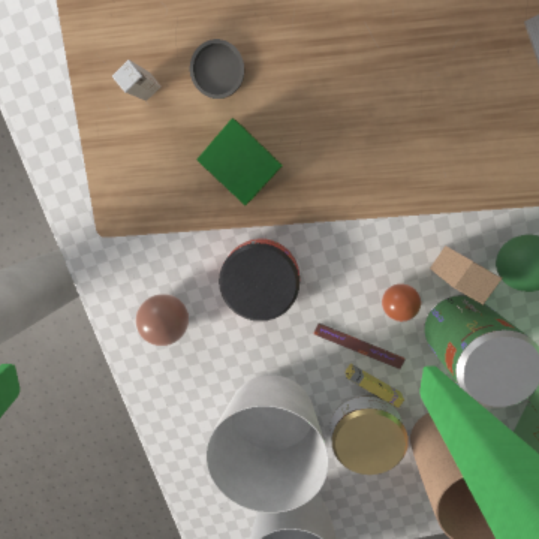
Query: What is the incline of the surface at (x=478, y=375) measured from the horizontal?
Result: 0°
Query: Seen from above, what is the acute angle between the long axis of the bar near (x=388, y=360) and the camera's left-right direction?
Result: 22°
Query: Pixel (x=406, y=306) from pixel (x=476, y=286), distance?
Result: 7.0 cm
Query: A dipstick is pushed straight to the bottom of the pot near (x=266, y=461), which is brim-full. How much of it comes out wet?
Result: 8.5 cm
